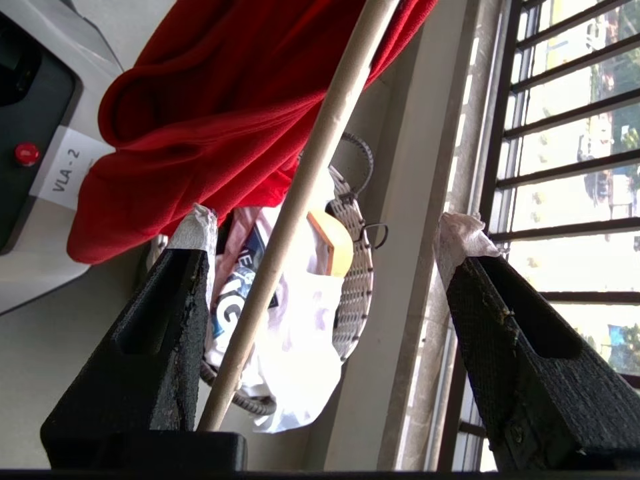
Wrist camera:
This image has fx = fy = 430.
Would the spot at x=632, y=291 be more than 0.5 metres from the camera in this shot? yep
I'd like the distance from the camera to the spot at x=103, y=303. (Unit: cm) roughly 78.1 centimetres
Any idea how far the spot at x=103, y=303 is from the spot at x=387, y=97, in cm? roughly 98.9 centimetres
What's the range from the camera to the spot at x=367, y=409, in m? roughly 0.921 metres
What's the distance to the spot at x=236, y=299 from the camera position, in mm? roughly 569 millimetres
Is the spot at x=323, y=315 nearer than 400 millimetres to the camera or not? nope
